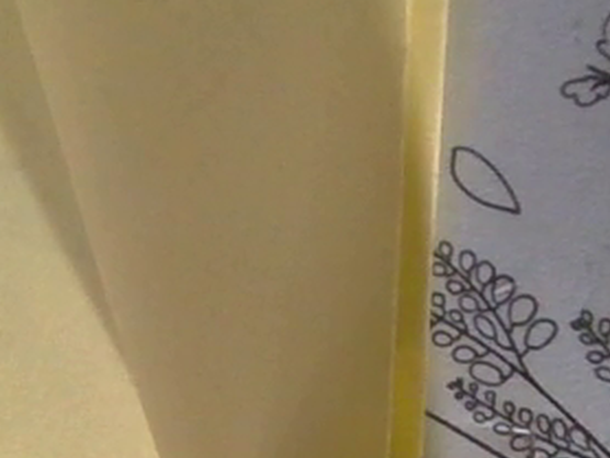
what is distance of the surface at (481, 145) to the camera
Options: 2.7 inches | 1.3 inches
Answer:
2.7 inches
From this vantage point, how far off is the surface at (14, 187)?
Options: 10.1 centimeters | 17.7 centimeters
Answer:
10.1 centimeters
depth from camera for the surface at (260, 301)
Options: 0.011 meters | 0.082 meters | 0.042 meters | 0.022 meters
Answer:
0.082 meters
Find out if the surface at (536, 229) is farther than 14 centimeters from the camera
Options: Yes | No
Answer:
No
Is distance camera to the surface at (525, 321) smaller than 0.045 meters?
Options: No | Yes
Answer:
No
